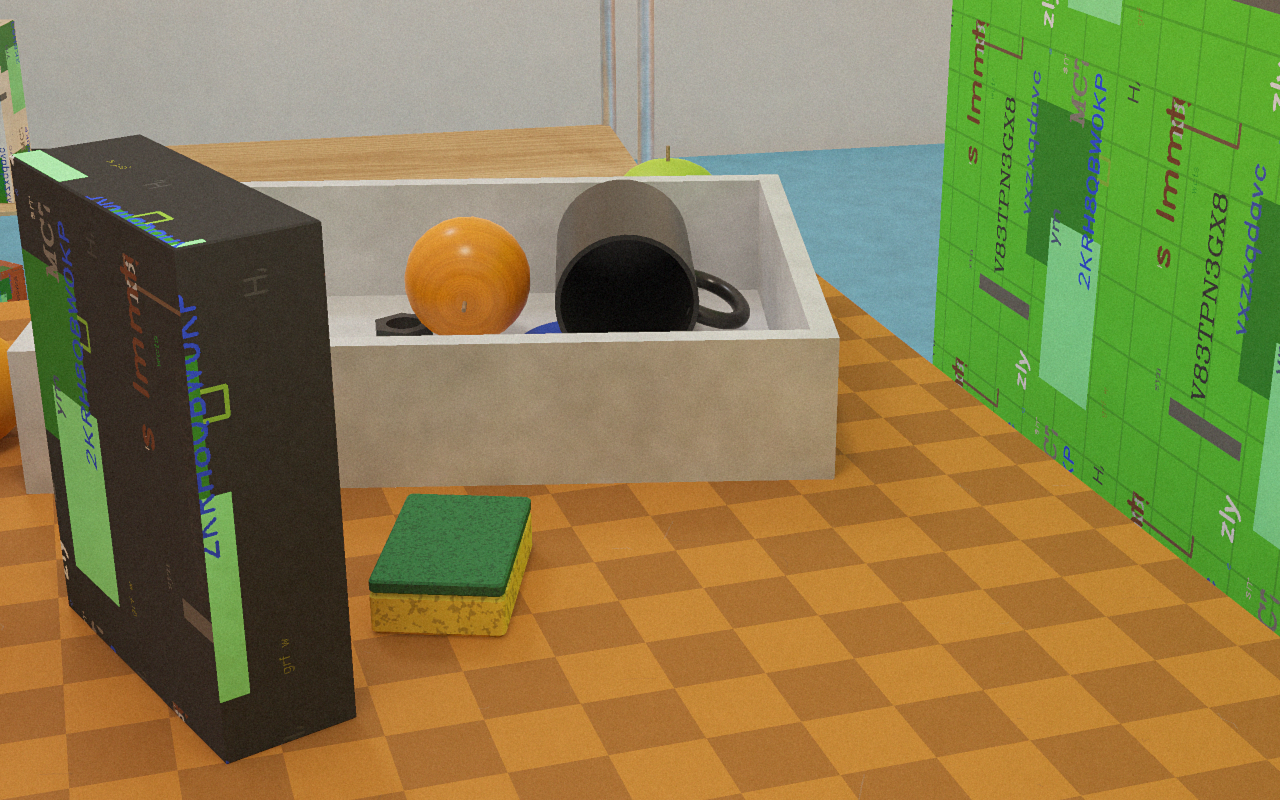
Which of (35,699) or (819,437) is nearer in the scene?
(35,699)

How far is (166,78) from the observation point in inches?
171.85

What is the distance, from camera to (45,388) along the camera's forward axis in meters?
0.784

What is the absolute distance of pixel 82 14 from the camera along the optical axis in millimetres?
4280

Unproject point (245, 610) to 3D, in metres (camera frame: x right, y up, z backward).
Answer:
(-0.144, -0.077, -0.696)

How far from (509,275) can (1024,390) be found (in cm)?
41.9

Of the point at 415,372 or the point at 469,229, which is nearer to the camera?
the point at 415,372

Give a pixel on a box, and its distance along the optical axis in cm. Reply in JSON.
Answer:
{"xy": [192, 433], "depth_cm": 66.1}

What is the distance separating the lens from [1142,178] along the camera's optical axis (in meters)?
1.131

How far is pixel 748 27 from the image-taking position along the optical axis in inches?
179.84

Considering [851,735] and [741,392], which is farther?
[741,392]

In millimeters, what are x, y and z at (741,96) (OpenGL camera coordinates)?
(247, 739, -4628)

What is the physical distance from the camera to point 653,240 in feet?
3.417

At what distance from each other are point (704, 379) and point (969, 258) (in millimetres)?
491

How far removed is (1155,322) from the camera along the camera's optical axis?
3.727ft

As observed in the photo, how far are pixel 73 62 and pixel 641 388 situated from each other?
3.702m

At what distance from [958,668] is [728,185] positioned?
1.589 feet

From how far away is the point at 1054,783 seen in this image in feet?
2.289

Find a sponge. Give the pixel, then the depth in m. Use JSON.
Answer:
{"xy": [452, 566], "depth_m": 0.806}
